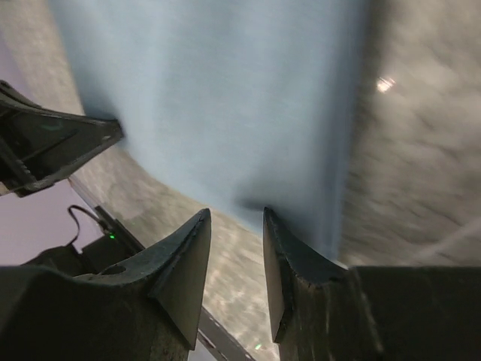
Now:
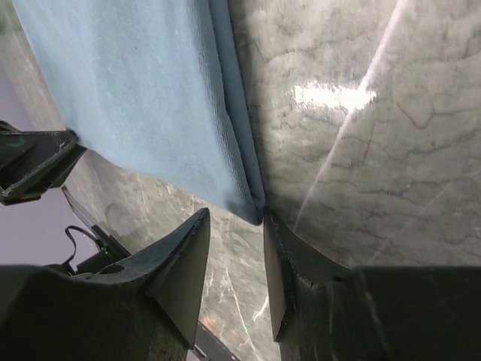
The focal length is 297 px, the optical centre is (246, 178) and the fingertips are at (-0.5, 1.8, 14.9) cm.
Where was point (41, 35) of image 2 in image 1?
[75, 27]
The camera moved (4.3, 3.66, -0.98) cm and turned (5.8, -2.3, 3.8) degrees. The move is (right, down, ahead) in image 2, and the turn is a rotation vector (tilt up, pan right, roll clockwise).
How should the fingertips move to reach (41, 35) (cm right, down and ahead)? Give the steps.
In image 1: (75, 27)
Lens distortion: small
Without the rotation = (75, 27) rotated by (-5.8, 2.3, -3.8) degrees = (89, 76)
Shift in x = 89 - 41 = 48 px
Pixels from centre = 89 - 246 = -157 px
Depth = (focal length * move right - pixels from centre * move ahead) / shift = (297 * 4.3 - (-157) * (-0.98)) / 48 = (1277.1 - 153.86) / 48 = 1123.24 / 48 = 23.4 cm
Right of the camera: about -16.4 cm
Down from the camera: about -11.5 cm
Offset = (right, down, depth) - fingertips = (-16.4, -11.5, 23.4) - (-0.5, 1.8, 14.9) = (-15.9, -13.3, 8.5) cm
Would closing now pinch that exact spot? no
